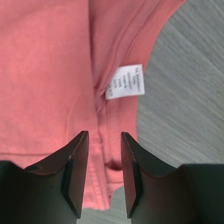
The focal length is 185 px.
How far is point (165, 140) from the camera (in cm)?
19.8
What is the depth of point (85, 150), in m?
0.12
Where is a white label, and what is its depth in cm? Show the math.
Location: (125, 81)
Edge pixels: (109, 83), (143, 79)
Size in the image = √((143 - 109)² + (83 - 79)²) = 34 px
Physical size ≈ 3.0 cm
Distance from the camera = focal length × physical size / size in the image = 185 × 3.0 / 34 = 16.3 cm
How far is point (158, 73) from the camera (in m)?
0.16
